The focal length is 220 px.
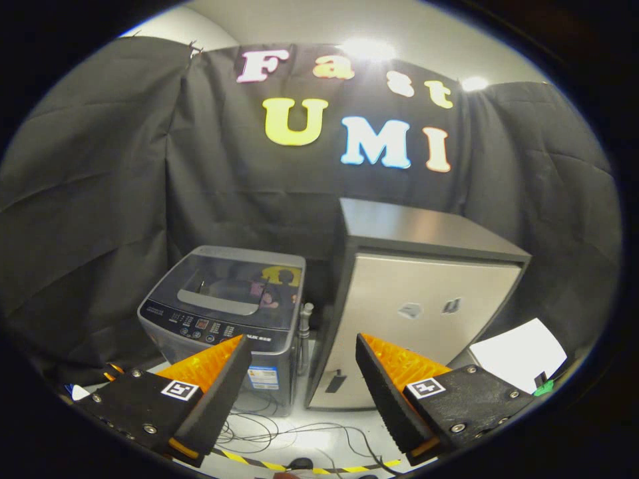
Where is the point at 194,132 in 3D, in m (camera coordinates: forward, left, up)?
(0.805, 0.592, 0.604)

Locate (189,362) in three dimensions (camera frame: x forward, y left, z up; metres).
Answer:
(0.090, 0.075, -0.081)

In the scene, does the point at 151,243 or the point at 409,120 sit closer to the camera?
the point at 151,243

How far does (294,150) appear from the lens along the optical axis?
0.996m

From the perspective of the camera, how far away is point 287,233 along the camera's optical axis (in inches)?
42.90

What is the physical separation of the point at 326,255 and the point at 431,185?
73.2 cm

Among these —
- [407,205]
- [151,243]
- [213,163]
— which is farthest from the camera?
[407,205]

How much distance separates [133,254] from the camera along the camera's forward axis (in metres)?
0.656

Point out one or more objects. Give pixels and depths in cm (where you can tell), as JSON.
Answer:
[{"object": "grey top-loading washing machine", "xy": [225, 313], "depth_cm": 38.6}, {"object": "white sheet", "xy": [518, 352]}, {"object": "small silver fridge", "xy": [409, 313]}, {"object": "drain hose", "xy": [305, 333]}]

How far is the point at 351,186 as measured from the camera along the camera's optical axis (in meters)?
1.073

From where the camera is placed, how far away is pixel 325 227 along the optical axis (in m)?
1.106

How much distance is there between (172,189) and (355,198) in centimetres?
91.4

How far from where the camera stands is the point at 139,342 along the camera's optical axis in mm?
615

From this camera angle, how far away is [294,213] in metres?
1.072

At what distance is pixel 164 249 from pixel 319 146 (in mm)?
947

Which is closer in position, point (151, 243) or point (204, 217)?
point (151, 243)

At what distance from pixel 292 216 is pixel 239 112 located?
68.3 cm

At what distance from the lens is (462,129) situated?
91.3 cm
